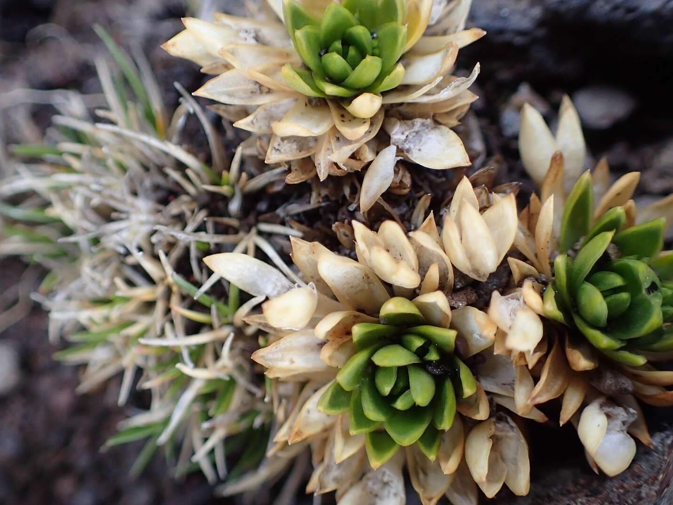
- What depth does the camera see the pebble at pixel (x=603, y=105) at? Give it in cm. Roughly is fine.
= 8
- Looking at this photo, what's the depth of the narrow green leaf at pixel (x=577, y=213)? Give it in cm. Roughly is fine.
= 7
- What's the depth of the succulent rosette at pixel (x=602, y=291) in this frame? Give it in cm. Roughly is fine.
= 6
